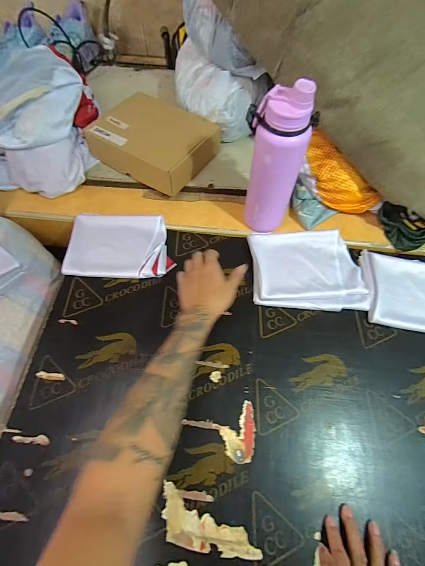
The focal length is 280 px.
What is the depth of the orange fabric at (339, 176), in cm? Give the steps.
Endpoints: (312, 130), (378, 204)
True size ≈ 22.3 cm
Apparent size = √((378 − 312)² + (204 − 130)²) = 99 px
Depth = focal length × true size ÷ apparent size = 280 × 22.3 ÷ 99 = 63.1 cm
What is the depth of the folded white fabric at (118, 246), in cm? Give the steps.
Endpoints: (62, 262), (175, 264)
True size ≈ 25.2 cm
Apparent size = √((175 − 62)² + (264 − 262)²) = 113 px
Depth = focal length × true size ÷ apparent size = 280 × 25.2 ÷ 113 = 62.4 cm
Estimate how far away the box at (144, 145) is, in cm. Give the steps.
Endpoints: (97, 119), (205, 167)
True size ≈ 29.2 cm
Apparent size = √((205 − 97)² + (167 − 119)²) = 118 px
Depth = focal length × true size ÷ apparent size = 280 × 29.2 ÷ 118 = 69.3 cm
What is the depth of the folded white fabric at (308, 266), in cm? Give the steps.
Endpoints: (252, 272), (361, 272)
True size ≈ 23.7 cm
Apparent size = 361 − 252 = 109 px
Depth = focal length × true size ÷ apparent size = 280 × 23.7 ÷ 109 = 60.9 cm
